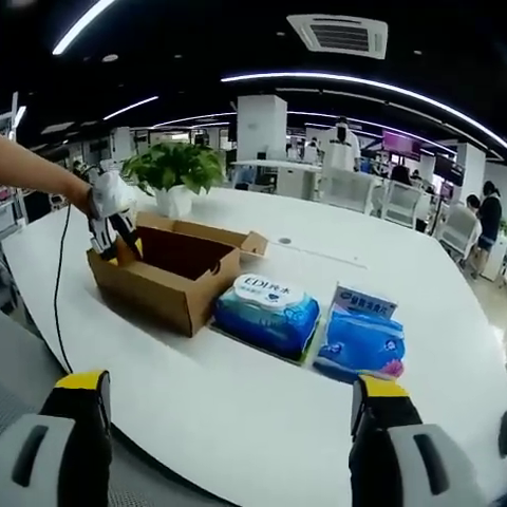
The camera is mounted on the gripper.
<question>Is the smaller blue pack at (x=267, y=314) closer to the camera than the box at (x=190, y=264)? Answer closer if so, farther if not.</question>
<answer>closer</answer>
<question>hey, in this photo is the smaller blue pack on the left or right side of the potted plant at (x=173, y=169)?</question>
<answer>right</answer>
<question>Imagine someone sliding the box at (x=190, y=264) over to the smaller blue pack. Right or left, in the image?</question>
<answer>right</answer>
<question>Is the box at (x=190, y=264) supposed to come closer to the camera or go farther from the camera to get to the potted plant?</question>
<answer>farther</answer>
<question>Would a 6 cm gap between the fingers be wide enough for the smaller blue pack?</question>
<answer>No.</answer>
